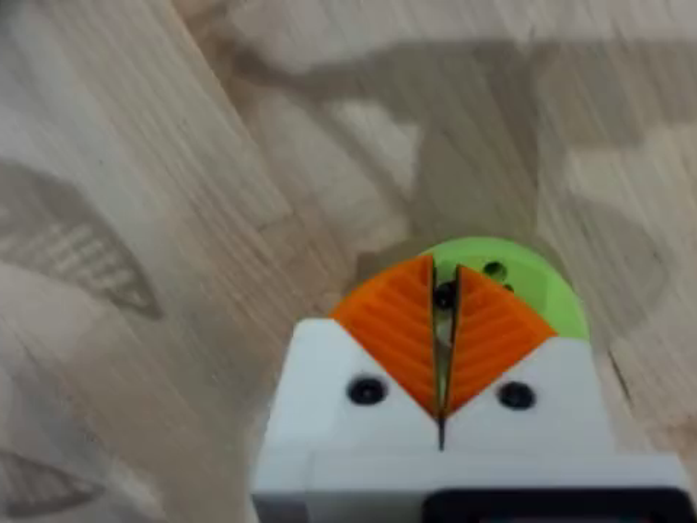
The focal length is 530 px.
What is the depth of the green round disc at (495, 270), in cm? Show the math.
Actual size ≈ 6.1 cm
Edges: (436, 245), (582, 308)
Size in the image = √((582 - 436)² + (308 - 245)²) = 159 px
Distance from the camera = focal length · actual size / size in the image = 530 · 6.1 / 159 = 20.3 cm
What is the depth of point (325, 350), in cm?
14.9
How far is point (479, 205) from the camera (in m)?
0.221
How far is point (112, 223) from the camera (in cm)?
22.1
